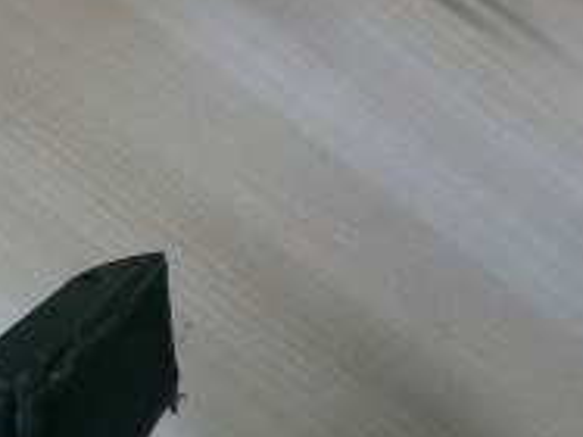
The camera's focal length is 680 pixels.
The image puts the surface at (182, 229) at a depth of 16.6 centimetres.
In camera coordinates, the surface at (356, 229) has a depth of 16.5 centimetres.
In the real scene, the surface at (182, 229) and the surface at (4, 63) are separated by 6.2 centimetres, point to point.
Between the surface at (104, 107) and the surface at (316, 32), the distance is 5.6 centimetres.
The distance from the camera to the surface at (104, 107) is 17.6 centimetres.
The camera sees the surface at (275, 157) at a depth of 17.1 centimetres.
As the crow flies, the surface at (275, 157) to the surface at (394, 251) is 3.7 centimetres.
